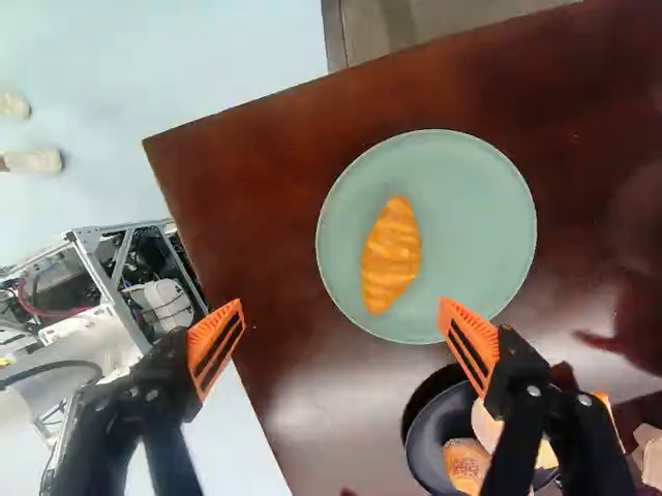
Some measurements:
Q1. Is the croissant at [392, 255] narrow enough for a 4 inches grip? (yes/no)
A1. Yes.

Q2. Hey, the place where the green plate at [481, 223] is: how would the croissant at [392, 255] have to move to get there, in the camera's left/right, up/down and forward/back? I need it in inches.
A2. 4.4 inches to the right, 1.5 inches up, 0.9 inches forward.

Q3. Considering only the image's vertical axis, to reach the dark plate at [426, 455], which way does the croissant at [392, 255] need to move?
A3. Down.

